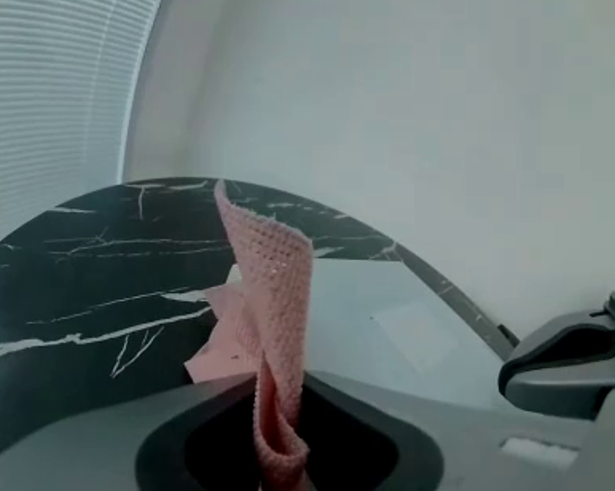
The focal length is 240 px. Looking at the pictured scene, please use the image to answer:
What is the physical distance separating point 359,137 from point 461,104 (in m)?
0.355

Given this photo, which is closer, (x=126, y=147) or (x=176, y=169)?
(x=126, y=147)

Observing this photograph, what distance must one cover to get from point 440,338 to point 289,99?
911 mm

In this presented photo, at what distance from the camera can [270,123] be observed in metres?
0.875

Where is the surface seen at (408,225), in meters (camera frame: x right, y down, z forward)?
(0.350, -0.069, 0.805)

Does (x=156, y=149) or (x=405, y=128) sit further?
(x=156, y=149)

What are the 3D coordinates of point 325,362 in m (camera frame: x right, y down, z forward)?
(0.011, 0.064, 0.123)

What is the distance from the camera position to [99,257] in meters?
0.170

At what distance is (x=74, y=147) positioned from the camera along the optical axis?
579mm

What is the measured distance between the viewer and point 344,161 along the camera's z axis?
2.717ft

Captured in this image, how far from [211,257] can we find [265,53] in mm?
949

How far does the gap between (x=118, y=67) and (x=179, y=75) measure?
25.9 centimetres

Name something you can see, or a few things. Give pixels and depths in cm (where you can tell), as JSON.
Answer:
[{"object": "white wall", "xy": [462, 48]}, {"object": "cloth", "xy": [274, 303], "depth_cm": 7.8}]

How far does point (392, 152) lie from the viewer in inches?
30.13

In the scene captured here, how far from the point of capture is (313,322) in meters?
0.145

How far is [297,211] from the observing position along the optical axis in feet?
1.575

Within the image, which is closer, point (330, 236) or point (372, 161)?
point (330, 236)

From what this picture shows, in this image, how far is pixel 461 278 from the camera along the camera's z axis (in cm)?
77.9
